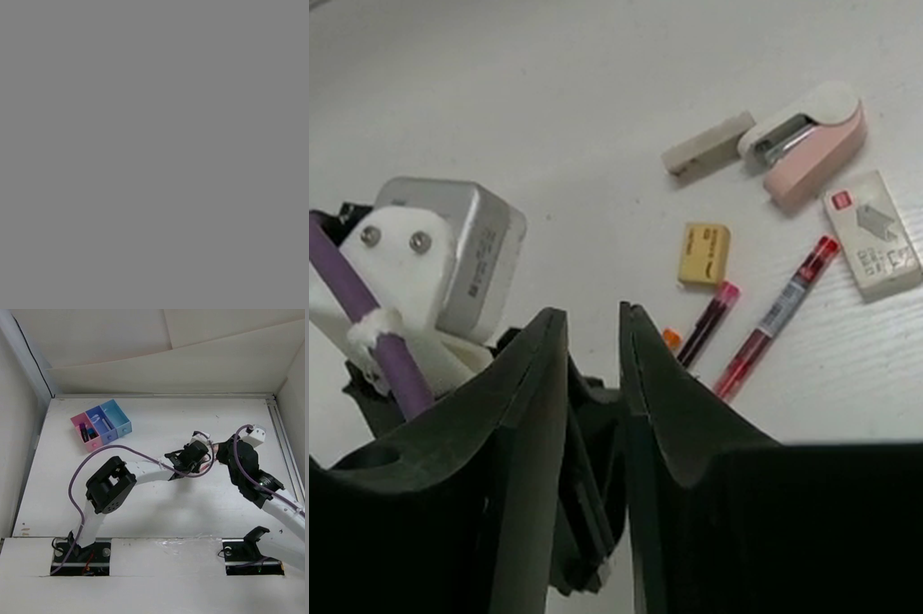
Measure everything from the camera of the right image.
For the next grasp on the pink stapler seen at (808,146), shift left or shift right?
right
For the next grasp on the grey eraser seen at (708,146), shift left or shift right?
right
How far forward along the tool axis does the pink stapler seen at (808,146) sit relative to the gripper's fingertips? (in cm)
18.0
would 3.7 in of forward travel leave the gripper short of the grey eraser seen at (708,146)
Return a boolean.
true
